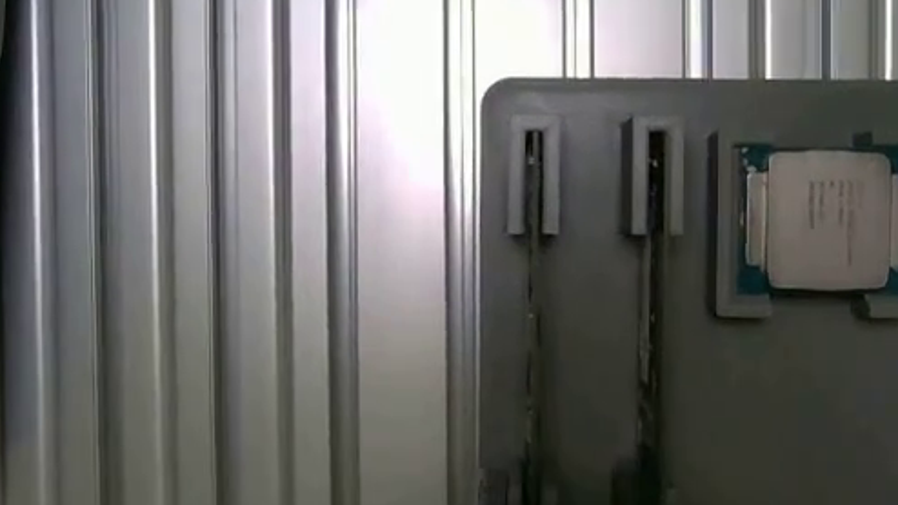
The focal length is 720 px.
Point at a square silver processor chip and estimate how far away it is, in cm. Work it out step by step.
Position in the image: (831, 224)
Opposite edges: (827, 151), (827, 289)
Span in the image = 289 − 151 = 138 px
Physical span ≈ 4.2 cm
Depth = focal length × physical span ÷ span in the image = 720 × 4.2 ÷ 138 = 21.9 cm
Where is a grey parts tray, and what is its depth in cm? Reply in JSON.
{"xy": [817, 415], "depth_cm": 23.0}
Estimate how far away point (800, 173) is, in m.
0.22
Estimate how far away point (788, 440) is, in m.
0.23
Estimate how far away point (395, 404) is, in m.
0.24
